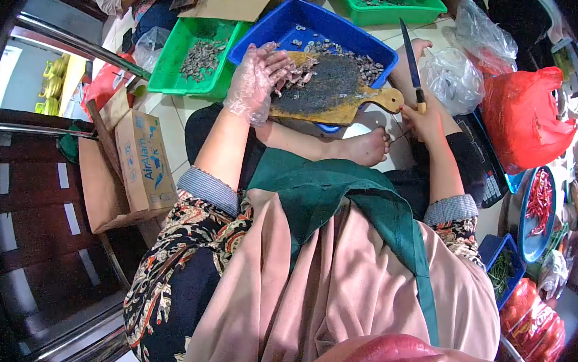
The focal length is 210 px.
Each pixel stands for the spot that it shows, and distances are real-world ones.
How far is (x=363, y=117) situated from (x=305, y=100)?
0.214 metres

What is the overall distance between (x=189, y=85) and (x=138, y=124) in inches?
9.23

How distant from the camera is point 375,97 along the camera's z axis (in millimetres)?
414

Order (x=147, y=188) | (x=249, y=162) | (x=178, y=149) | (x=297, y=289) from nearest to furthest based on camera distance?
(x=297, y=289), (x=249, y=162), (x=147, y=188), (x=178, y=149)

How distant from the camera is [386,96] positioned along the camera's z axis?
41.2cm

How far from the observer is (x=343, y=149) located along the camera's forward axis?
1.666 feet

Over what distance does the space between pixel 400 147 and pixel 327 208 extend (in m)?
0.458

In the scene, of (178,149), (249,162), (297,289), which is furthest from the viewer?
(178,149)

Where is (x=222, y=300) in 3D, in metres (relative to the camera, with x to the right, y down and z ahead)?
(-0.046, 0.082, 0.122)

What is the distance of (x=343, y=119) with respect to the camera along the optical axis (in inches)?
17.16

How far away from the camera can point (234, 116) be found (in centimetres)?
33.8

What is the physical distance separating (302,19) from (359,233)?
2.343 ft

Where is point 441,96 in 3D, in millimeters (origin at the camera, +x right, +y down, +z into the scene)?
(406, -225, 411)

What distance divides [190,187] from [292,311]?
0.881 feet

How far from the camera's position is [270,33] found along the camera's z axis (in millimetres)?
575

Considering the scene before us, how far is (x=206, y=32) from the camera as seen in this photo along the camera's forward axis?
24.76 inches

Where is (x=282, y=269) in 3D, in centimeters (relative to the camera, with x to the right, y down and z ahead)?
(-0.5, 7.1, 15.8)

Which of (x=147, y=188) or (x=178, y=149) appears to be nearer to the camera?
(x=147, y=188)

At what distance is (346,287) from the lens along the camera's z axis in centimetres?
14.4

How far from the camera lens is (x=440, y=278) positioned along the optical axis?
164 mm

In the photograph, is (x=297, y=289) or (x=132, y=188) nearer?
(x=297, y=289)

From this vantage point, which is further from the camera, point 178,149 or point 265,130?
point 178,149

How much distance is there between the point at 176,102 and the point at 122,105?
0.216 metres
